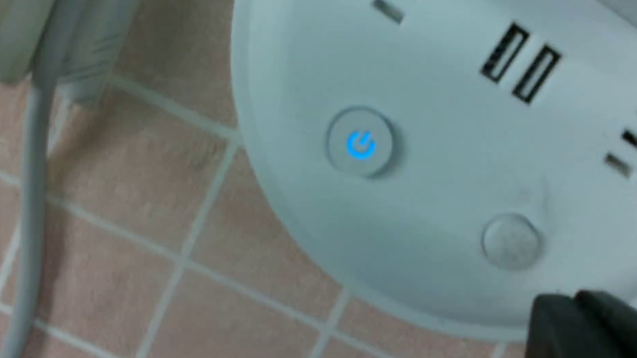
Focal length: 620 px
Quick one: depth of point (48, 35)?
15.9 cm.
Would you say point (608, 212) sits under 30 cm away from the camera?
Yes.
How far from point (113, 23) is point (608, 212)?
13.5 cm.
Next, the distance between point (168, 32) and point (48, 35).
3.1 cm.
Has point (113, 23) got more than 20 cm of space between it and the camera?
No.
